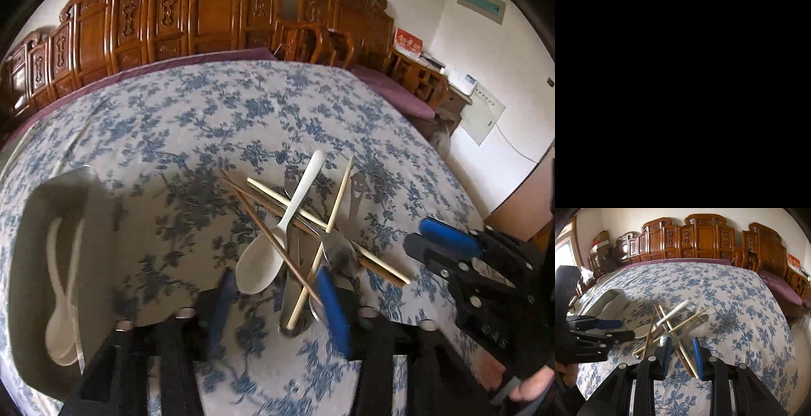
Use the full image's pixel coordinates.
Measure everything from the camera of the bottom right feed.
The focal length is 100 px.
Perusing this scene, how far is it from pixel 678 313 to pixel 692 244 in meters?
1.153

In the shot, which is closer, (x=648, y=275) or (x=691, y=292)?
(x=691, y=292)

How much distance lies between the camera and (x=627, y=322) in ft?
0.824

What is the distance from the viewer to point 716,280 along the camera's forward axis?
36.9 cm

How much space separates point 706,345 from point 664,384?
111mm

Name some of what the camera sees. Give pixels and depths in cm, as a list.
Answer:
- light chopstick [687, 357]: 16.6 cm

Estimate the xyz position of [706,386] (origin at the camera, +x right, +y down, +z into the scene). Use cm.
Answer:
(4.0, 11.7, 13.0)

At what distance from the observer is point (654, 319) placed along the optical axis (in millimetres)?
246

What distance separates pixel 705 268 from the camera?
0.472m

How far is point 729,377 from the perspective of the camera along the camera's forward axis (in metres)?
0.062

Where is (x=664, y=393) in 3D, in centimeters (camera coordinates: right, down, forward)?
(-3.1, 13.1, 12.7)

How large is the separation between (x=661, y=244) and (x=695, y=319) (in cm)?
136.9

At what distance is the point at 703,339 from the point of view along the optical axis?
196 millimetres

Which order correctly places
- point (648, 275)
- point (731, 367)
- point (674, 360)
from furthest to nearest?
point (648, 275) > point (674, 360) > point (731, 367)

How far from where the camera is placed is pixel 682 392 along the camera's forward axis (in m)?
0.127

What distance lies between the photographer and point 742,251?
47.8cm

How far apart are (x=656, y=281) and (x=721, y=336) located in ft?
1.128

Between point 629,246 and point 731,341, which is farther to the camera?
point 629,246
